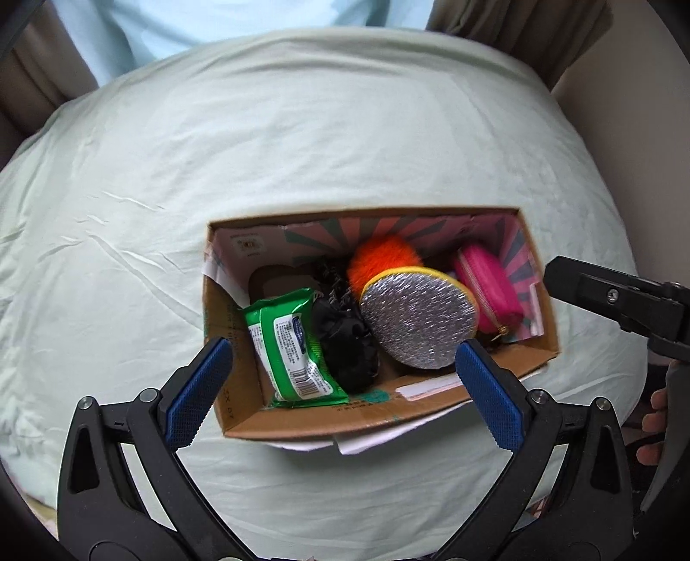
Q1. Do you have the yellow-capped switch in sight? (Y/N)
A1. N.

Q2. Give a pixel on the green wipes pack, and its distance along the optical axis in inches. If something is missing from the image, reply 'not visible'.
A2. [293, 350], 7.7 inches

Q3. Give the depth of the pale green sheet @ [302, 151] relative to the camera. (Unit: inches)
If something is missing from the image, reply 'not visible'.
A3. Approx. 12.5 inches.

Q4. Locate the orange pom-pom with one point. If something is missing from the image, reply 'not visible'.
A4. [382, 257]

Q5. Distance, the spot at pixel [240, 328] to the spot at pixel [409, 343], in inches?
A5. Approx. 5.7 inches.

